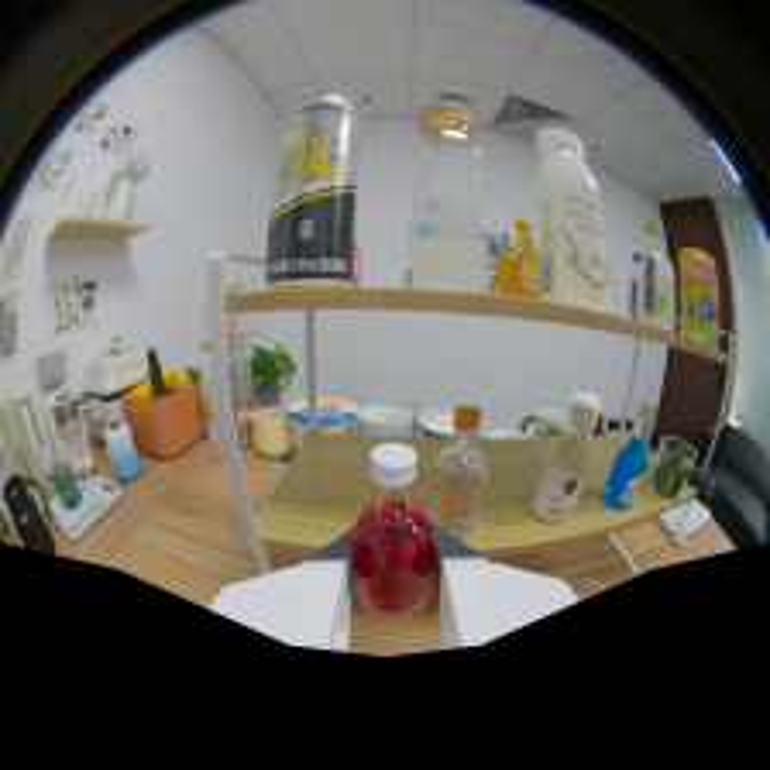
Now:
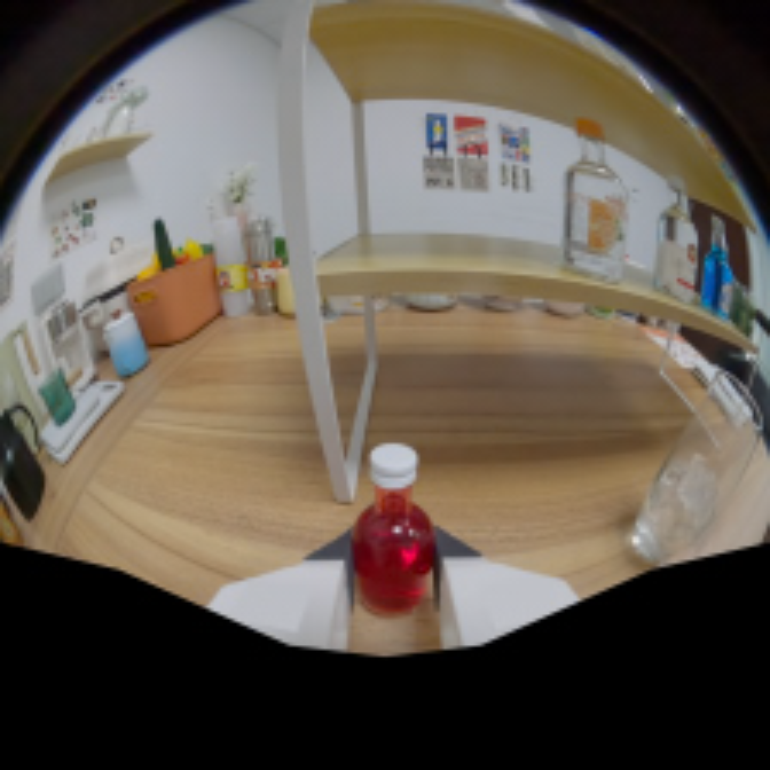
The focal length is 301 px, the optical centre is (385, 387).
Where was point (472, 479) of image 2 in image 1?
[379, 624]
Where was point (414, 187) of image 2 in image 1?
hidden
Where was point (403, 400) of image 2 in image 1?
hidden
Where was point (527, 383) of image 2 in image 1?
hidden
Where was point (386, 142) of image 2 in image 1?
[373, 253]
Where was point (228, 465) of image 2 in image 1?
[213, 589]
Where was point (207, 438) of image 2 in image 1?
[196, 565]
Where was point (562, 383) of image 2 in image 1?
hidden
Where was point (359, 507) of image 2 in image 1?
hidden
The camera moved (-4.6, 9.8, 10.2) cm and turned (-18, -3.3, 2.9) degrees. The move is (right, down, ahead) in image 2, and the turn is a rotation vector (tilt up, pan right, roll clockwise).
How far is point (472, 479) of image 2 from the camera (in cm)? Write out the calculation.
Same point in image 1: (379, 624)
Lens distortion: too large to triangulate
Depth ≈ 21.8 cm
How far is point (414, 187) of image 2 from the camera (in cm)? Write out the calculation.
Same point in image 1: hidden, so can't triangulate
Depth ≈ 152.6 cm
